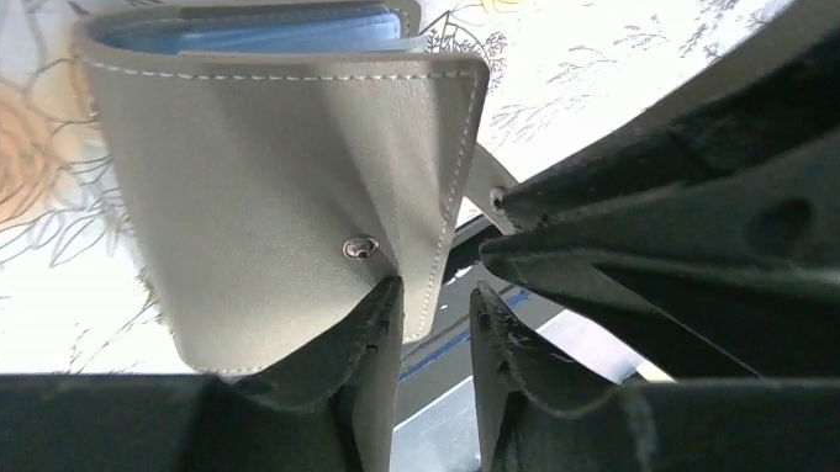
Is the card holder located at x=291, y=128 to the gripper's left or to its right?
Left, that's it.
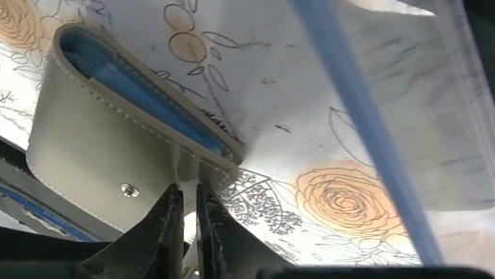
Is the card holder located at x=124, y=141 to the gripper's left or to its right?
Left, that's it.
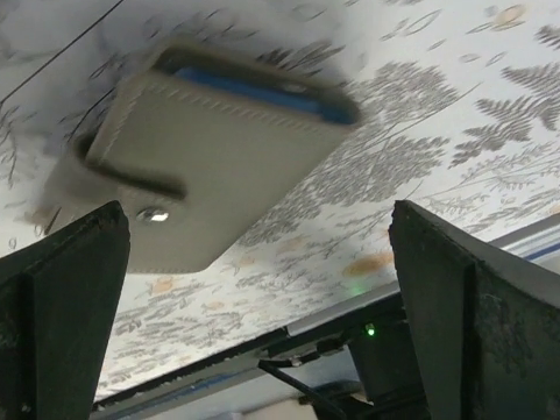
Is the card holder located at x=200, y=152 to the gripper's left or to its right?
Left, that's it.
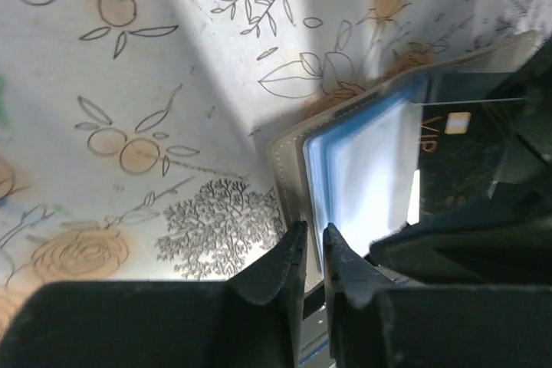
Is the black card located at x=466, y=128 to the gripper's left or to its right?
Right, that's it.
